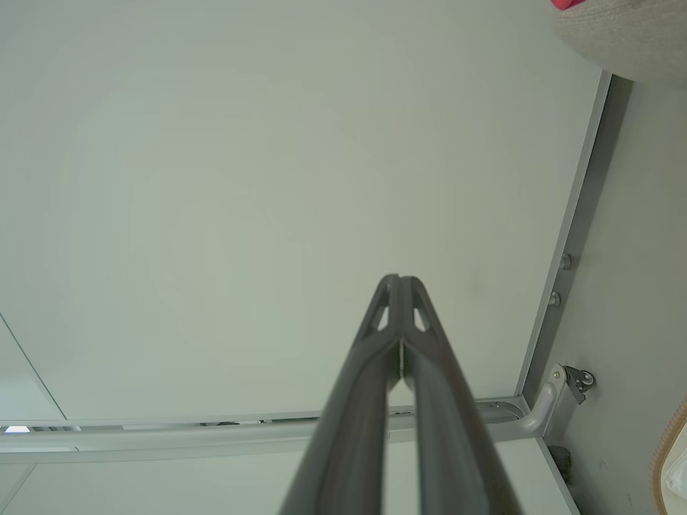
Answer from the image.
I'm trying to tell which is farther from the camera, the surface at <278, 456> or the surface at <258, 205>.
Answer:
The surface at <278, 456>.
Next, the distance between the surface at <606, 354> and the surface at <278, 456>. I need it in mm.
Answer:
732 mm.
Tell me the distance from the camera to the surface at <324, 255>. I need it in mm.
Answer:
695 mm.
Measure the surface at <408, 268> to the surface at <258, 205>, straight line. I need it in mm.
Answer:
310 mm.
